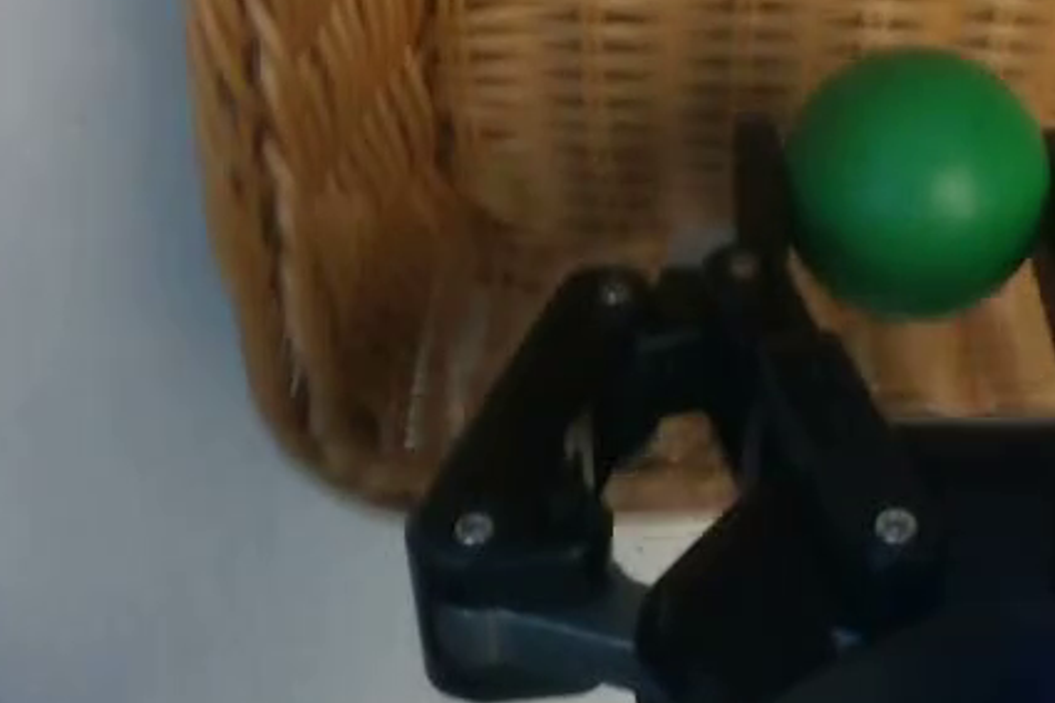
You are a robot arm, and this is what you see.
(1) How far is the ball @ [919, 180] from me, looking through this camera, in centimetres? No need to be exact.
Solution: 20 centimetres
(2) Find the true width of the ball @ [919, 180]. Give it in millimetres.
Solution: 35 millimetres
